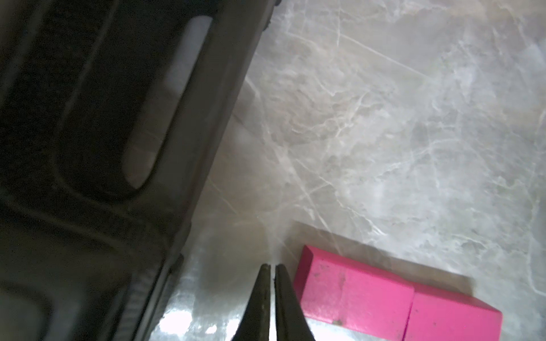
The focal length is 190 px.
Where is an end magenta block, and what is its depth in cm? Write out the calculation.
Location: (351, 295)
Endpoints: (294, 277), (409, 311)
Size in the image = √((409 - 294)² + (311 - 277)²) = 120 px
True size ≈ 6.2 cm
Depth = focal length · true size / size in the image = 190 · 6.2 / 120 = 9.8 cm
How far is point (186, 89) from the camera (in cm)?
6.2
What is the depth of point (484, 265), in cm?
12.5
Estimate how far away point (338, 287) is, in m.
0.10
